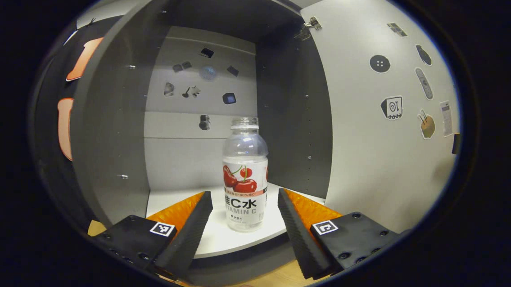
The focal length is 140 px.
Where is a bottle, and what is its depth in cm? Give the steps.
Position in the image: (245, 151)
Opposite edges: (223, 174), (267, 174)
Span in pixels = 267 - 223 = 44 px
Real span ~ 5.9 cm
Distance from the camera = focal length * real span / span in pixels = 140 * 5.9 / 44 = 18.8 cm
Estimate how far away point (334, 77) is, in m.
0.25
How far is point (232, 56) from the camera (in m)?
0.54
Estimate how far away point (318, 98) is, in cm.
30.7
